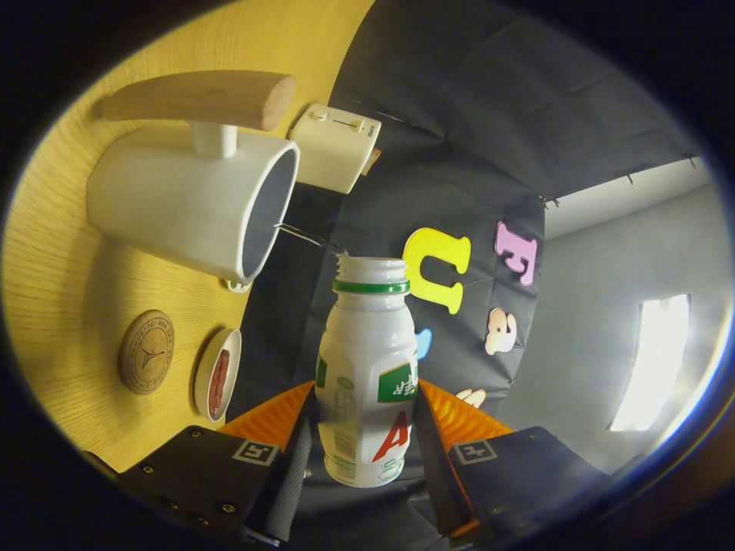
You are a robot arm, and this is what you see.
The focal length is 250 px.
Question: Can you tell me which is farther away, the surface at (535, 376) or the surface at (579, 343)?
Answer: the surface at (535, 376)

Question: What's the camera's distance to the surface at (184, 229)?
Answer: 10.4 centimetres

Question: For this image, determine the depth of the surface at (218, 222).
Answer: 10.6 centimetres

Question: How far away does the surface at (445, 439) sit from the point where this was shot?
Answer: 7.4 centimetres

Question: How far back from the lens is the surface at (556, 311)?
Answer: 198.5 centimetres

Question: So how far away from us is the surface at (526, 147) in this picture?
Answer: 88.9 centimetres

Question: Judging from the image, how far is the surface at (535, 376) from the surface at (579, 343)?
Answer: 60.3 centimetres

